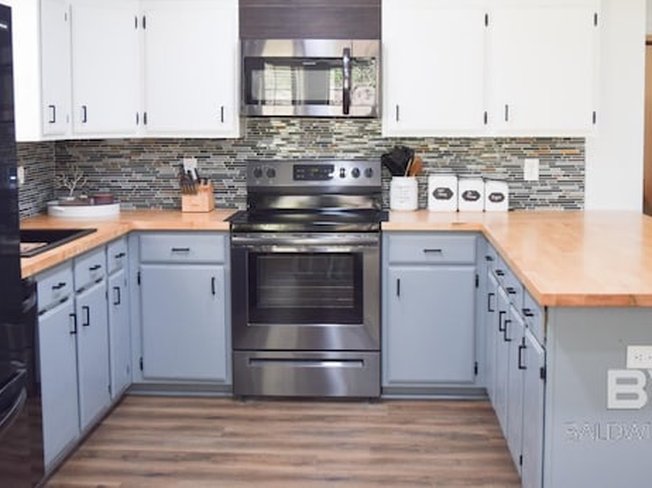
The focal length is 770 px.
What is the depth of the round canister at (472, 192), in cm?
407.0
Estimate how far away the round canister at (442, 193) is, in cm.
405.9
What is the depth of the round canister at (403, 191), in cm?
408.2
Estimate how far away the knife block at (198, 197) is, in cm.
410.2
